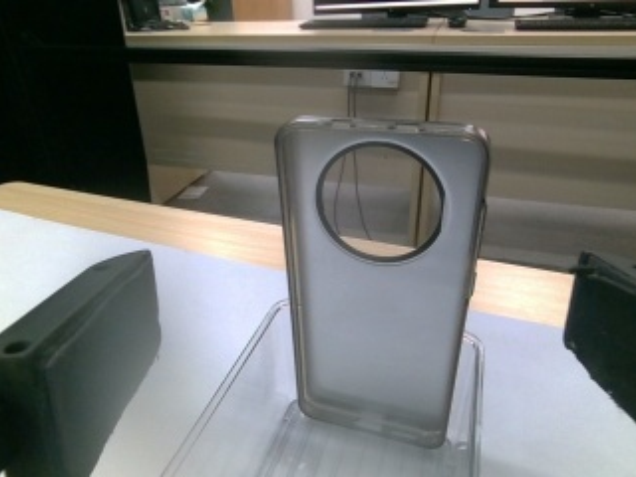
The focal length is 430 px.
**Question:** the depth at the spot at x=476, y=213? Reply in plain English.
**Answer:** Approximately 16.0cm.

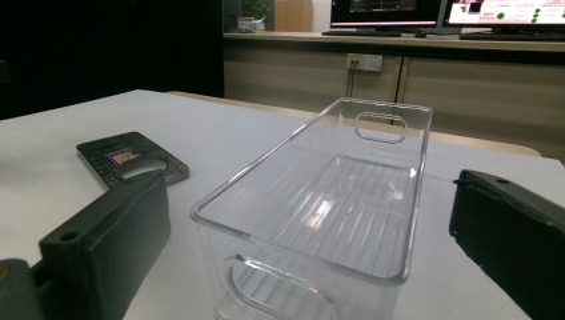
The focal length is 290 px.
**Question:** the depth at the spot at x=391, y=196? Reply in plain English.
**Answer:** Approximately 27.9cm.

